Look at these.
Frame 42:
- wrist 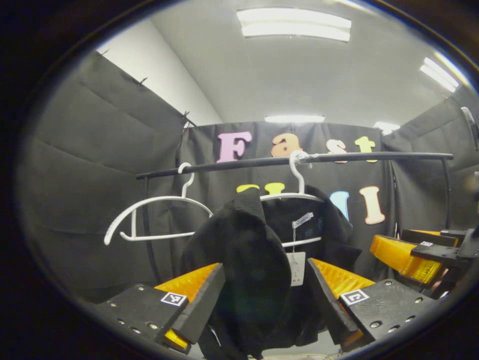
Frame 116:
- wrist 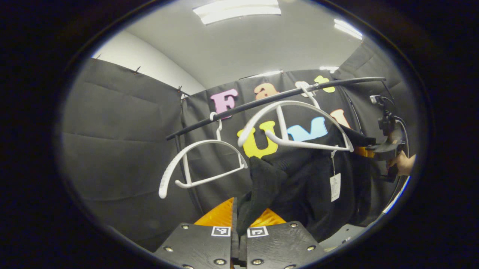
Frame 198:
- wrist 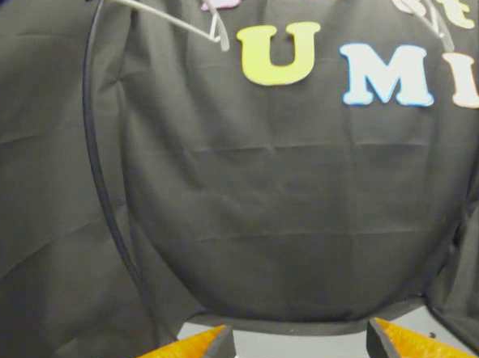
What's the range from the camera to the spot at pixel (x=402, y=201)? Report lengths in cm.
about 71.5 cm
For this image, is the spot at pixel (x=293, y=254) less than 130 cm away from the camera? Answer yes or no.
yes
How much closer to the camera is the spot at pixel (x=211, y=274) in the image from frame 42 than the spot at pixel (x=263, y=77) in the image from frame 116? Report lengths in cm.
104.7 cm
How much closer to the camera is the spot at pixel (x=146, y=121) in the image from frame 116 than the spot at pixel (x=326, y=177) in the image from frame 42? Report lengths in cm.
22.7 cm
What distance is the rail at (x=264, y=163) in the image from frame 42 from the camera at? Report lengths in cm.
about 34.9 cm
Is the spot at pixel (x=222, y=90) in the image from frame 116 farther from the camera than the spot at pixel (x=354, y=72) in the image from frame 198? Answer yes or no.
yes
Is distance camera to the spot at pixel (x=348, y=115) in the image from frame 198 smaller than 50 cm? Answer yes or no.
no
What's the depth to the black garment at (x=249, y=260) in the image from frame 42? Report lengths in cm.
about 17.5 cm
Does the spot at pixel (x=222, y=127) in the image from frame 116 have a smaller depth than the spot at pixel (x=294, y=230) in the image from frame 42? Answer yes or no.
no
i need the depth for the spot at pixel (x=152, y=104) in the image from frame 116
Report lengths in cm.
about 82.1 cm
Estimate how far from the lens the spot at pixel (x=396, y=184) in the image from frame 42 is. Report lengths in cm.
about 80.0 cm
